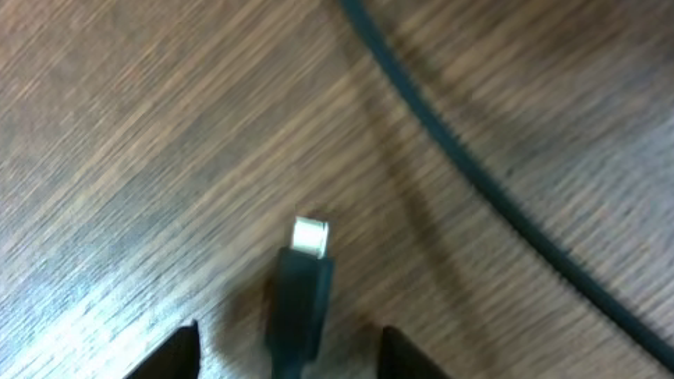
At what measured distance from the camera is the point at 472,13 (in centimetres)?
9.6

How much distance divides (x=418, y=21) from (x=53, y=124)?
89 mm

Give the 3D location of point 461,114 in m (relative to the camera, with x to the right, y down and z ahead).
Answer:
(0.026, -0.016, 0.097)

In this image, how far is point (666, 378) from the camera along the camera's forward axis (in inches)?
3.84

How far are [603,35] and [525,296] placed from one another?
2.16 inches

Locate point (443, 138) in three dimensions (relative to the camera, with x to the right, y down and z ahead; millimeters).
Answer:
(22, -11, 98)

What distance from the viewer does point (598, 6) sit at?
0.095 m

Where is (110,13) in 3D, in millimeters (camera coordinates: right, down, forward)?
(-54, -42, 101)

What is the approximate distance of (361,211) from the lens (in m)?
0.100

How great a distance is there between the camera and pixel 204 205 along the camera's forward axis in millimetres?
102

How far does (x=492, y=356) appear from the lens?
99 mm

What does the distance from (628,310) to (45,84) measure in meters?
0.139

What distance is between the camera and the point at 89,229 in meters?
0.104

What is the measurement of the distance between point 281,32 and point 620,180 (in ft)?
0.250

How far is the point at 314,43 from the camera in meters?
0.099

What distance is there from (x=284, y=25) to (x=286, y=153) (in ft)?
0.093

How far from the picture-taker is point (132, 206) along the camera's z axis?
0.103 meters
